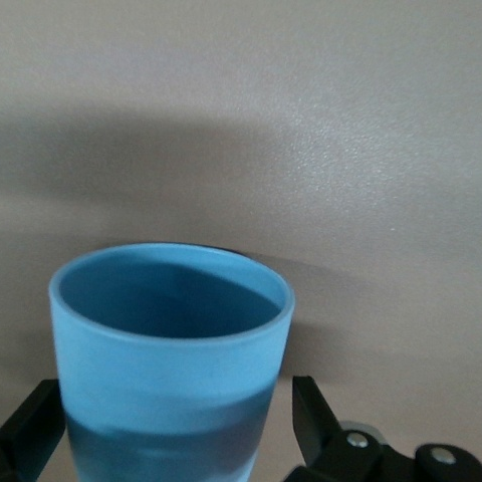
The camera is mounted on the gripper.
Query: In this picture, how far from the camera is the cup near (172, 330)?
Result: Approximately 168 mm.
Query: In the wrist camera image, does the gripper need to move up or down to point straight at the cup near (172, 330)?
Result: Up.
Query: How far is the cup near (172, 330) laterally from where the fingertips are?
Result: Left 3 mm.
